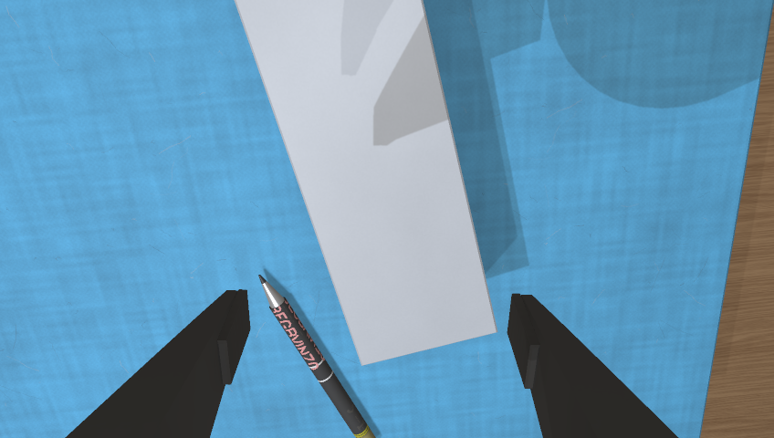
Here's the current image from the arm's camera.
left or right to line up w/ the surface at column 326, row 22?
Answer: Left
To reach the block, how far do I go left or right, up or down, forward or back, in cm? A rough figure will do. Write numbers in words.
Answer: Zero centimetres to the left; one centimetre up; eight centimetres forward
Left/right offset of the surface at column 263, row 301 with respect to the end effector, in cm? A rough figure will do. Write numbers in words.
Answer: Six centimetres to the left
